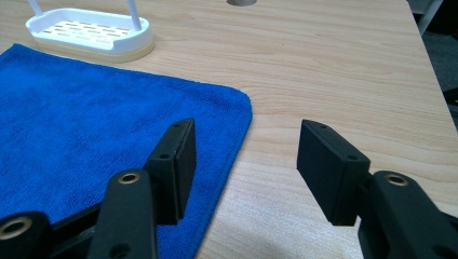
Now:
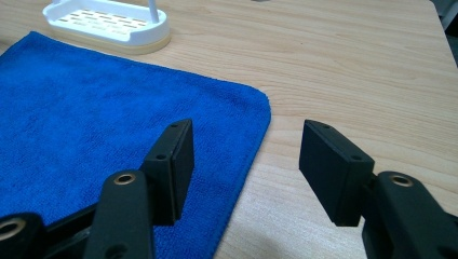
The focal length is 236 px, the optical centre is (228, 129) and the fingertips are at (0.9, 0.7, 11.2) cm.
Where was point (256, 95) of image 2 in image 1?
[238, 96]
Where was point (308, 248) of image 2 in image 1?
[289, 240]
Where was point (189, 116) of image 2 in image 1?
[173, 118]
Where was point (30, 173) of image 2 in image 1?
[14, 182]
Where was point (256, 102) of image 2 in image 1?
[237, 103]
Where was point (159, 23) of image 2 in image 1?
[141, 30]
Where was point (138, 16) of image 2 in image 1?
[122, 25]
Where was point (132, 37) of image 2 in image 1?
[115, 45]
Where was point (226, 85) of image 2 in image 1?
[208, 88]
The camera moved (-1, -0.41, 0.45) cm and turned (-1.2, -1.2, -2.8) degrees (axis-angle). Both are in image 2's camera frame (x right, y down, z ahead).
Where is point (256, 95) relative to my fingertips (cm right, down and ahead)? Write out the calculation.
Match in image 1: (238, 96)
Lens distortion: small, but the parallax is too slight for a reliable depth
Depth by eye: about 20.2 cm
Right of the camera = (x - centre x) * depth / focal length = (256 - 228) * 20.2 / 236 = 2.4 cm
Down from the camera = (y - centre y) * depth / focal length = (95 - 129) * 20.2 / 236 = -2.9 cm
Offset = (right, down, depth) - fingertips = (2.4, -2.9, 20.2) - (0.9, 0.7, 11.2) = (1.5, -3.6, 9.0) cm
If I closed now, would that point be between the fingertips? no
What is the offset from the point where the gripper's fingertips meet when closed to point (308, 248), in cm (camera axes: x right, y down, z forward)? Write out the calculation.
Match in image 1: (289, 240)
Lens distortion: small
Corrected for the turn = (289, 240) rotated by (1.2, 1.2, 2.8) degrees = (288, 238)
Parallax in x = 288 - 308 = -20 px
Pixels from centre = 288 - 228 = 60 px
Depth = (focal length * move right - pixels from centre * move ahead) / parallax = (236 * (-1) - 60 * 0.45) / (-20) = (-236 - 27) / (-20) = -263 / (-20) = 13.2 cm
Right of the camera = (x - centre x) * depth / focal length = (308 - 228) * 13.2 / 236 = 4.5 cm
Down from the camera = (y - centre y) * depth / focal length = (248 - 129) * 13.2 / 236 = 6.7 cm
Offset = (right, down, depth) - fingertips = (4.5, 6.7, 13.2) - (0.9, 0.7, 11.2) = (3.6, 6.0, 2.0) cm
If I closed now, would that point be between the fingertips? no
